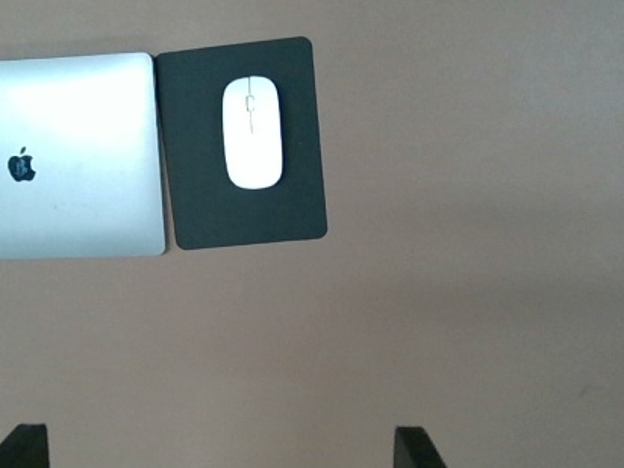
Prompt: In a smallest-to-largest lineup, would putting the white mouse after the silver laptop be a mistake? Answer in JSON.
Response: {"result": "yes"}

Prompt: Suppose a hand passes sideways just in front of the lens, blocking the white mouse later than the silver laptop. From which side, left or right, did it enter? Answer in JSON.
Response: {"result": "left"}

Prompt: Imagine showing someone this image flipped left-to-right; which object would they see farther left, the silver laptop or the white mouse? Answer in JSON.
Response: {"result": "the white mouse"}

